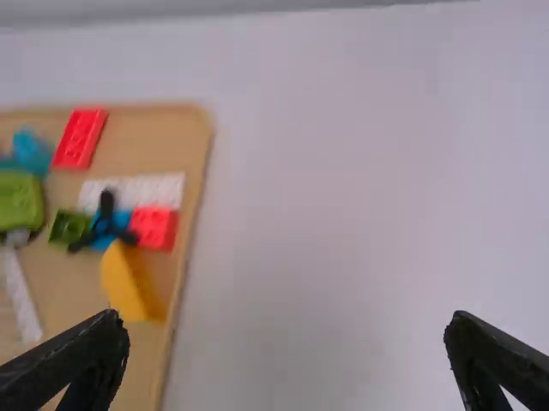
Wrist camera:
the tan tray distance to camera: 12.0 inches.
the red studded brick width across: 1.4 inches.
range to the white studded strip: 10.9 inches.
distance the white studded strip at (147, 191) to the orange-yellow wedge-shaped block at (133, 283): 3.3 inches.
